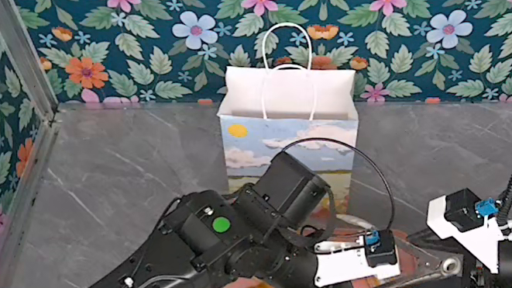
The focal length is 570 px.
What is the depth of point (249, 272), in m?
0.542
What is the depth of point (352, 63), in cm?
118.3
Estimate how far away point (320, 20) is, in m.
1.105
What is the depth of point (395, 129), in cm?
120.2
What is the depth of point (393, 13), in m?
1.092
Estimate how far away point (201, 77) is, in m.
1.215
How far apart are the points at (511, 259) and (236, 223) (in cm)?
28.5
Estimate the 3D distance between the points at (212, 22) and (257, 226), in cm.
65.6
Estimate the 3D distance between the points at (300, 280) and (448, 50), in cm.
72.5
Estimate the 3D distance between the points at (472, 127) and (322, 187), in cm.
72.0
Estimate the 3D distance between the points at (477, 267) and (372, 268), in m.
0.106
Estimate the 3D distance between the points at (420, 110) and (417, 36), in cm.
17.3
